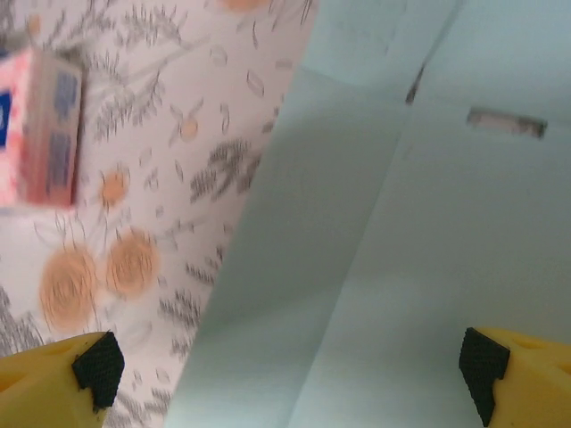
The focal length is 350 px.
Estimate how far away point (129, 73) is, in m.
0.170
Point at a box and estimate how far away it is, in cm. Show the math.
Position in the image: (40, 85)
Endpoints: (40, 50), (40, 206)
Size in the image = 206 - 50 = 156 px
Actual size ~ 7.3 cm
Depth = focal length * actual size / size in the image = 350 * 7.3 / 156 = 16.4 cm
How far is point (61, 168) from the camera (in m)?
0.165
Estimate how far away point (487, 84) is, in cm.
10.6
